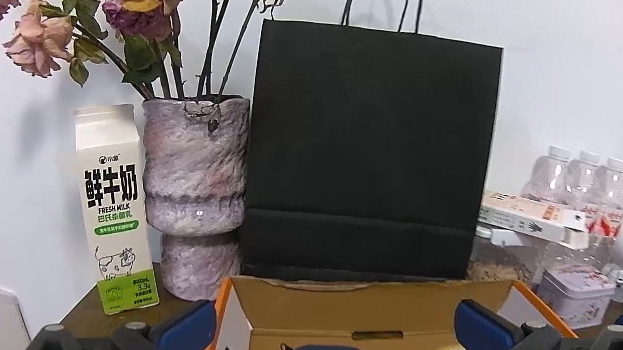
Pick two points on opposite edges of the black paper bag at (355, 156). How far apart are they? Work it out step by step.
Real span ≈ 25.1 cm
Opposite edges: (249, 145), (485, 170)
Span in pixels = √((485 - 249)² + (170 - 145)²) = 237 px
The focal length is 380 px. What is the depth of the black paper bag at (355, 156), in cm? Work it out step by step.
Depth = focal length · real span / span in pixels = 380 · 25.1 / 237 = 40.2 cm
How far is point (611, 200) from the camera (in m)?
0.472
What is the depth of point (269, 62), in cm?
35.5
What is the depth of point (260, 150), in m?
0.379
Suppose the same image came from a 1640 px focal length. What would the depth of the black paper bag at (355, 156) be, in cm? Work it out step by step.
Depth = focal length · real span / span in pixels = 1640 · 25.1 / 237 = 173.7 cm
